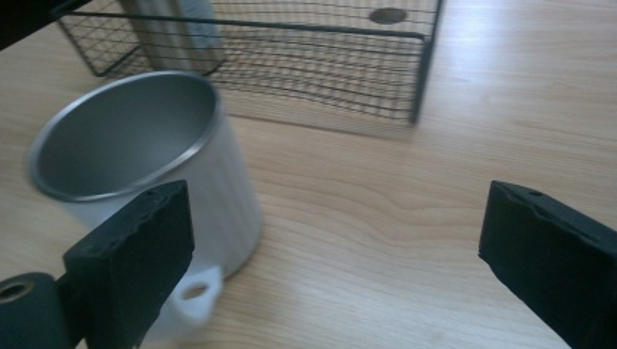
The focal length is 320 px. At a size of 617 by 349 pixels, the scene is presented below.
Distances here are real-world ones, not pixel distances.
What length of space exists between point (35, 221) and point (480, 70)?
40.9 cm

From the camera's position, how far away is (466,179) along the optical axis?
0.735ft

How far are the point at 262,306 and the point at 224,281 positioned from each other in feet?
0.098

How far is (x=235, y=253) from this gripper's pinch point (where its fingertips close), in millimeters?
94

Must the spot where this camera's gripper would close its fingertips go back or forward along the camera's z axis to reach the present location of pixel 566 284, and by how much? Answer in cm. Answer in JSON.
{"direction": "back", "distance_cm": 4.7}

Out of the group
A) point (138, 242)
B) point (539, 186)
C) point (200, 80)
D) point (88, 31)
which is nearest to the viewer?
point (138, 242)

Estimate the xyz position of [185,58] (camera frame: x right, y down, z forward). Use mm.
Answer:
(-129, -122, 333)

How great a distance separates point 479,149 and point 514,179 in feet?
0.112

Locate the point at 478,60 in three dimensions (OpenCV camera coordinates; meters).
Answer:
(0.171, -0.115, 0.316)

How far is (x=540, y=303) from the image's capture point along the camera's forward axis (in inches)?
2.79

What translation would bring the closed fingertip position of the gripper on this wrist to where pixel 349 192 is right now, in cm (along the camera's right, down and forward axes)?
(2.1, 0.7, 11.6)

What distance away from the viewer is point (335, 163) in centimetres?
24.8

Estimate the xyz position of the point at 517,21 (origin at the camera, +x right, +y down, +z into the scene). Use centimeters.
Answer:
(23.9, -17.5, 35.9)

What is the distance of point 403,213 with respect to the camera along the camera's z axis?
0.212 m

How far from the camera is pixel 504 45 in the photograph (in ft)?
1.075

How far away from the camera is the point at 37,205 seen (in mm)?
256

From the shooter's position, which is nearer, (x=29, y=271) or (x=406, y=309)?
(x=406, y=309)

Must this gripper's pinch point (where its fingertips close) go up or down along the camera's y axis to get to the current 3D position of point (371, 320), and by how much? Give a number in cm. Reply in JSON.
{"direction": "down", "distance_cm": 7.3}

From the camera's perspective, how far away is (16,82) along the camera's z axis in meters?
0.404

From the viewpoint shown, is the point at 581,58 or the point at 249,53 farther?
the point at 249,53

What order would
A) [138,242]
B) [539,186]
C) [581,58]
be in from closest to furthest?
1. [138,242]
2. [539,186]
3. [581,58]

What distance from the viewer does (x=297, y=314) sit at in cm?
17.7

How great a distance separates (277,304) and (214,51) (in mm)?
285

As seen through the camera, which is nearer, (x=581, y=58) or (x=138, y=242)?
(x=138, y=242)

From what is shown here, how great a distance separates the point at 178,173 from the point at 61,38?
531 millimetres

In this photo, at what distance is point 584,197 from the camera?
0.204 metres

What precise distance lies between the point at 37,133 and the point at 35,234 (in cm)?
14.5
